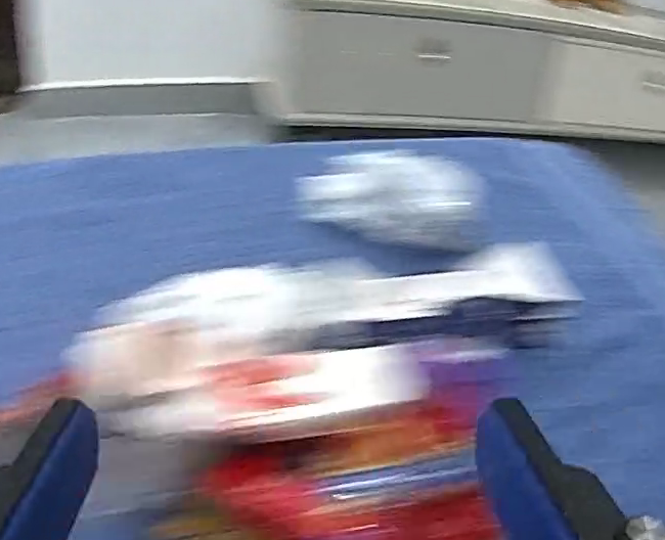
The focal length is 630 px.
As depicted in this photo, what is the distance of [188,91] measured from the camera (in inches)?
59.98

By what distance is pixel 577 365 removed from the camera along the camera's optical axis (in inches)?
13.21

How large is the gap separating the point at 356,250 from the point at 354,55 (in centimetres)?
93.7

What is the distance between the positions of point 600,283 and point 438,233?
0.12 meters

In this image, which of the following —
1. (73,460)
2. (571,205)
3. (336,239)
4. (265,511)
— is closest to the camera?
(73,460)

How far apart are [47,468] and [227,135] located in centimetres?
148.3

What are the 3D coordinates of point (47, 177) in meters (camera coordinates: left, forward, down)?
(0.210, 0.427, -0.067)

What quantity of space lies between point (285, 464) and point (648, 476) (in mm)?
186

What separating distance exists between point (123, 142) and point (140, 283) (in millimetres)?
1201

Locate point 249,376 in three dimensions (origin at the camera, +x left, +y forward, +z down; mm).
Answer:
(34, 254, 44)

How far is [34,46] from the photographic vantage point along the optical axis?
1.38 metres

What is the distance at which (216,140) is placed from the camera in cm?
148.1

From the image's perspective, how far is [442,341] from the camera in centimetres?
29.9

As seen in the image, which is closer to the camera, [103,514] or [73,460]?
[73,460]

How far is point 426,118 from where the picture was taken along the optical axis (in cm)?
136.2

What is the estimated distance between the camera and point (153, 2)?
4.495 feet

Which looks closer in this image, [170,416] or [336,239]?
[170,416]

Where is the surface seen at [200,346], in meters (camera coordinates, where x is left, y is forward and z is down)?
(0.055, 0.255, 0.032)

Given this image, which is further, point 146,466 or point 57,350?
point 57,350

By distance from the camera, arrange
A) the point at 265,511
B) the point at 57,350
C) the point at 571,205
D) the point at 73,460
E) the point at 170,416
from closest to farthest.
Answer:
the point at 73,460, the point at 265,511, the point at 170,416, the point at 57,350, the point at 571,205

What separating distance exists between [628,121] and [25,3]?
5.096 ft

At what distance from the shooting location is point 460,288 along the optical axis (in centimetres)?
32.7

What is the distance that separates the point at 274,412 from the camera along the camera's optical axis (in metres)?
0.24
